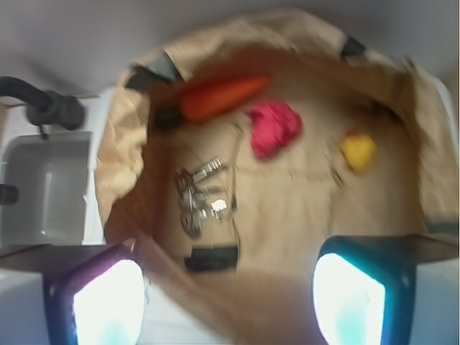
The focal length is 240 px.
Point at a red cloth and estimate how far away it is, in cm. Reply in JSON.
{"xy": [277, 125], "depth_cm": 21.8}
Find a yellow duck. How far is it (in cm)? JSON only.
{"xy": [358, 147], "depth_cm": 22.3}
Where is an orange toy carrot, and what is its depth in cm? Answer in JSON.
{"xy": [208, 100], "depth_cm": 24.2}
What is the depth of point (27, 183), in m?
0.33
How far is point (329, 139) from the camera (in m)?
0.25
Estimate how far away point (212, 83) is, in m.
0.23
